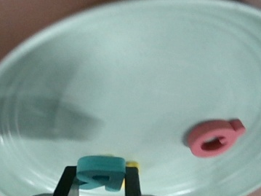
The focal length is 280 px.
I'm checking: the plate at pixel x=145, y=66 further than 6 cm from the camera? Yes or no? yes
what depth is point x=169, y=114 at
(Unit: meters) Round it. roughly 0.18 m
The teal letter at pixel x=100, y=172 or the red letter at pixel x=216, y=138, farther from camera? the red letter
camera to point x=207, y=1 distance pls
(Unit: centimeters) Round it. roughly 10 cm
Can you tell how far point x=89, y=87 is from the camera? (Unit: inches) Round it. roughly 6 in
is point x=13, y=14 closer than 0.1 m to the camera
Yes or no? no
